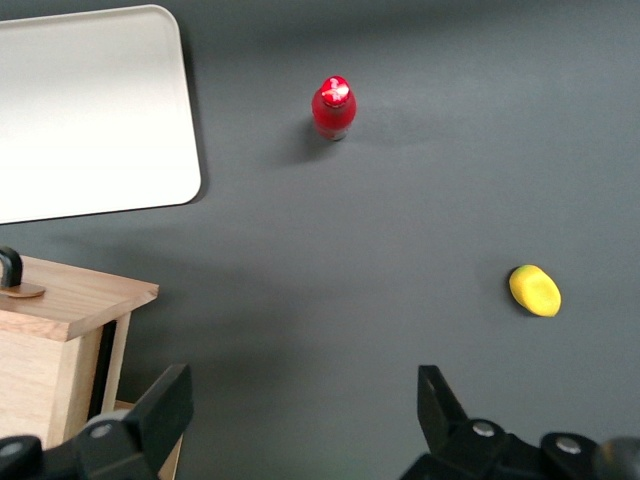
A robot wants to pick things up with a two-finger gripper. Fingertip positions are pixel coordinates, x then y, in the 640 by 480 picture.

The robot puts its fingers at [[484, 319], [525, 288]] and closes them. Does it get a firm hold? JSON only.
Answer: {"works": false, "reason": "finger_hits_object"}

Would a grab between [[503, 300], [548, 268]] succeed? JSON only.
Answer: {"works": true}

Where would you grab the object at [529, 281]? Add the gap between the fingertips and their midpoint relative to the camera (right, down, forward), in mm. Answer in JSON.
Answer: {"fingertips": [[508, 304], [551, 275]], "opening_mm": 78, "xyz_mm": [311, 76, 581]}

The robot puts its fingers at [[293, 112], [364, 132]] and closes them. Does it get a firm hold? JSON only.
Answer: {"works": false, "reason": "slips"}

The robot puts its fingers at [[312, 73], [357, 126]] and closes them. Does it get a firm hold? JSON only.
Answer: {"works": true}

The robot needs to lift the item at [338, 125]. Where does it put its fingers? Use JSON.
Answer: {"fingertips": [[306, 125], [367, 80]]}

